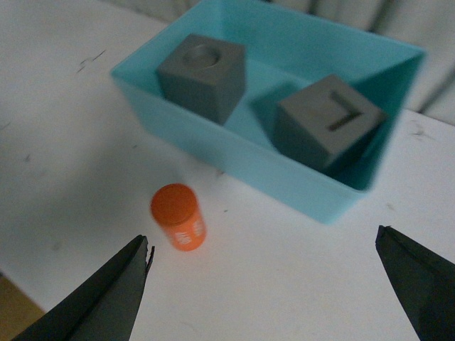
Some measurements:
Operator: my fingertips and the orange cylinder: how far apart? Report lengths in millimetres.
Robot: 180
Operator: How much do the fingers need to go left or right to get in line with the blue box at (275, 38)? Report lengths in millimetres.
Robot: right 66
Operator: In this wrist-cam shot, is the cube at (201, 76) right of the fingers? True or false?
Robot: False
Operator: What forward distance along the tool axis separates the fingertips from the cube at (201, 76)? Report lengths in millimetres.
Robot: 299
